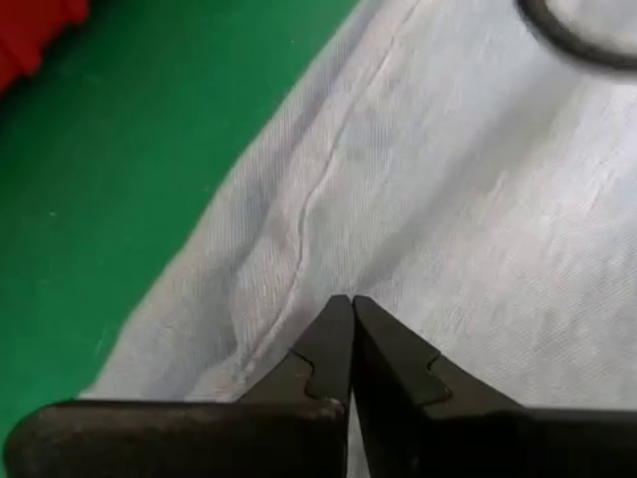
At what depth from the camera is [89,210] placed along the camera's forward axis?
159mm

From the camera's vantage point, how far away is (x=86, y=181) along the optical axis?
16.4 centimetres

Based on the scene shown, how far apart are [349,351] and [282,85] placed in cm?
13.6

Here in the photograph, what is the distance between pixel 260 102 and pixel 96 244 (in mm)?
85

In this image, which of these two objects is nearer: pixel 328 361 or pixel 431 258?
pixel 328 361

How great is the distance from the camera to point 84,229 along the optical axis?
0.156 m

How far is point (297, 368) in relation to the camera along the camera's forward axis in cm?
6.7

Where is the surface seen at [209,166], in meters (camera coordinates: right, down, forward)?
(-0.043, -0.028, 0.166)

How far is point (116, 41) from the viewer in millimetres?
192

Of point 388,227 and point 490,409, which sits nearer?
point 490,409

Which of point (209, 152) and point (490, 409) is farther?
point (209, 152)

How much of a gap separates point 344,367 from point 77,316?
115 mm

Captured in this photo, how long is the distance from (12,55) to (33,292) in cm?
9.3

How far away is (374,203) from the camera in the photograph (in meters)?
0.142

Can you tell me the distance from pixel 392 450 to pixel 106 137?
0.161m

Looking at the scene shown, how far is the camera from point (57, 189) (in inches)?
6.39

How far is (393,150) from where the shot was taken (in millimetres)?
148

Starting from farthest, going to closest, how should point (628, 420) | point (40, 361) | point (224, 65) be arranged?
point (224, 65) > point (40, 361) > point (628, 420)

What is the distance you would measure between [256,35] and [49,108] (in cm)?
9.5

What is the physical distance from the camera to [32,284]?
5.80 inches

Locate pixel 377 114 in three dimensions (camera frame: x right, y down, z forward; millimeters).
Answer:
(20, -43, 151)

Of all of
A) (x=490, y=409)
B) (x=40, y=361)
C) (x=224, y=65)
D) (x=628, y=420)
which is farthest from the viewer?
(x=224, y=65)

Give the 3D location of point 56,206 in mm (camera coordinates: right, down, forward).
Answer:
(-101, -12, 159)
